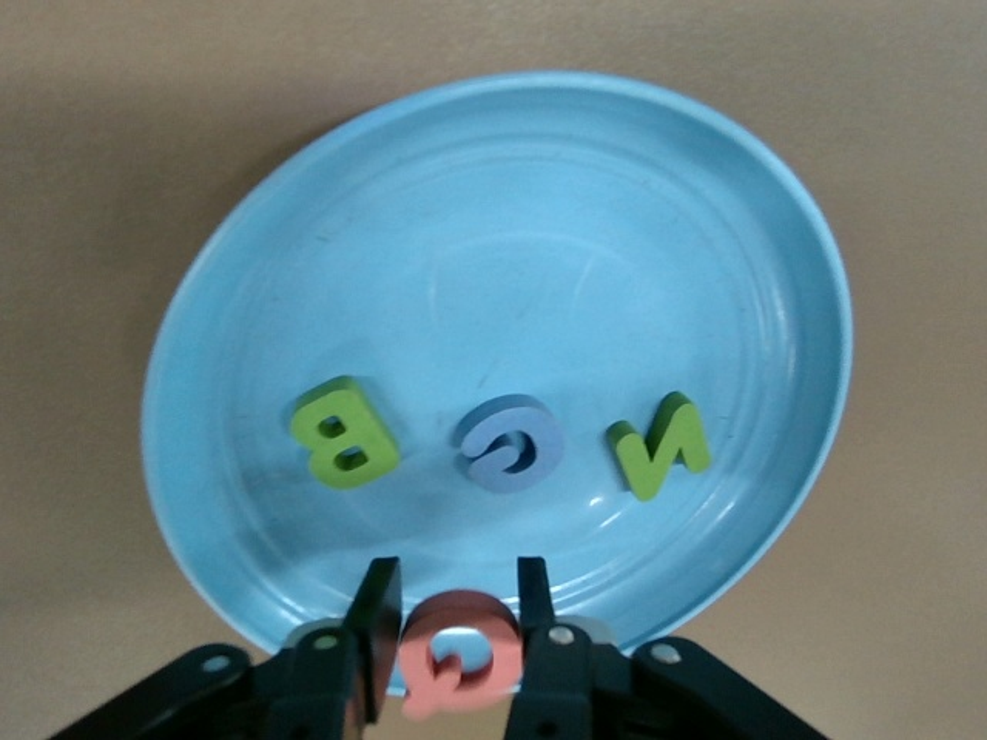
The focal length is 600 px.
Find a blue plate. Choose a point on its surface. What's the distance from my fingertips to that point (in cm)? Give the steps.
Where the fingertips would meet: at (457, 589), depth ≈ 16.4 cm
Blue plate: at (574, 239), depth ≈ 16.3 cm
Ahead = object depth - fingertip depth = 16.3 - 16.4 = -0.1 cm
Right of the fingertips ≈ 3.2 cm
Down from the fingertips ≈ -9.6 cm
Distance = √(ahead² + right² + down²) = √((-0.1)² + 3.2² + (-9.6)²) = 10.1 cm
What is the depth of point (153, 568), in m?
0.189
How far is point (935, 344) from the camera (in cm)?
21.3
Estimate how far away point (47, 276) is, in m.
0.145
